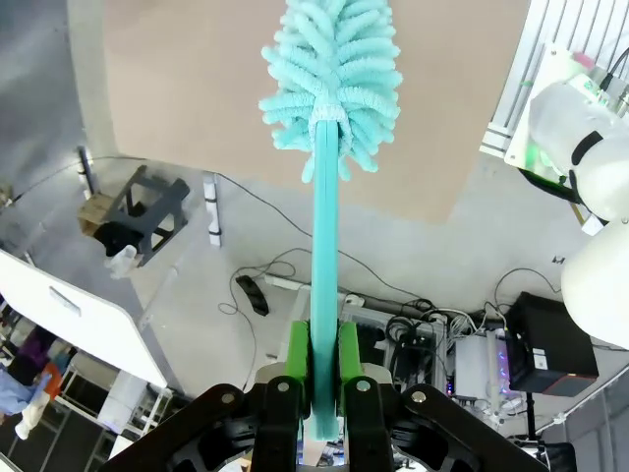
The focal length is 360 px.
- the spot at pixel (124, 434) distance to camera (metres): 3.69
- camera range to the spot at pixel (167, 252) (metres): 2.17
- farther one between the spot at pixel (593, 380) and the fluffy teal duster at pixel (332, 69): spot at pixel (593, 380)
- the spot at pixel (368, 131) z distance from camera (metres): 0.16
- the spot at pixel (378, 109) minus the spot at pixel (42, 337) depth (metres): -3.16
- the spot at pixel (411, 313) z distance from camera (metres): 2.00
